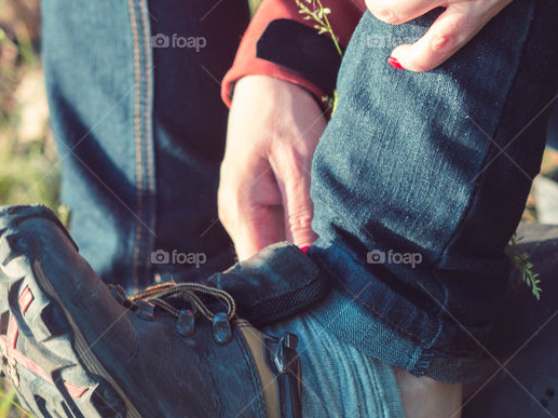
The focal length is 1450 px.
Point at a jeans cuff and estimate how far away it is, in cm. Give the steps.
Position in the image: (390, 341)
Edge pixels: (313, 307), (474, 378)
Size in the image = sqrt((474 - 313)**2 + (378 - 307)**2) = 176 px
Actual size ~ 10.1 cm
Depth = focal length * actual size / size in the image = 1450 * 10.1 / 176 = 83.2 cm
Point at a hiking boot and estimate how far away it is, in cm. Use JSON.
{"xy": [180, 417], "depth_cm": 79.3}
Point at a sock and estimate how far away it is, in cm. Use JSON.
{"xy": [351, 417], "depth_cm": 83.7}
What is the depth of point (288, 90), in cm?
93.5
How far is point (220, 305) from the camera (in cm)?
83.6
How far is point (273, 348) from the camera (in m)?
0.832
